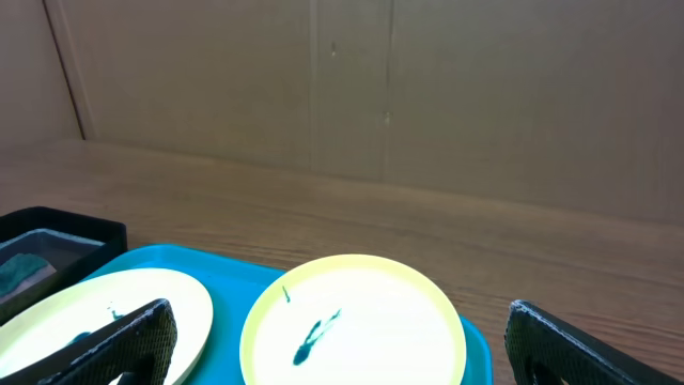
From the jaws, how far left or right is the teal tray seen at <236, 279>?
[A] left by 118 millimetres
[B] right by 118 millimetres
A
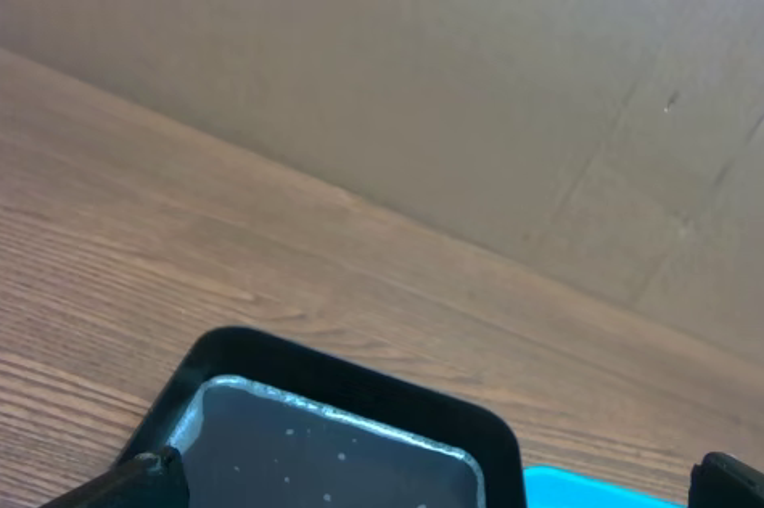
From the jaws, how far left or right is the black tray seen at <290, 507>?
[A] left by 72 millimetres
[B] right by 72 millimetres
A
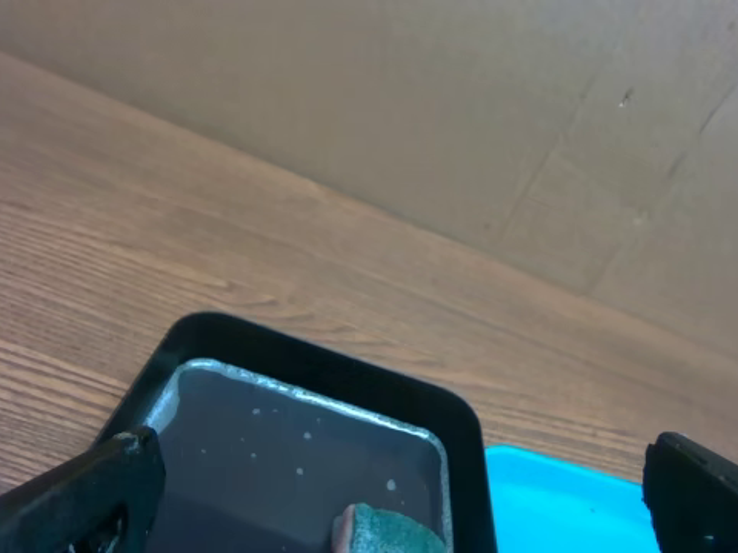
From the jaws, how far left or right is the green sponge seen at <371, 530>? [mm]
left by 15 millimetres
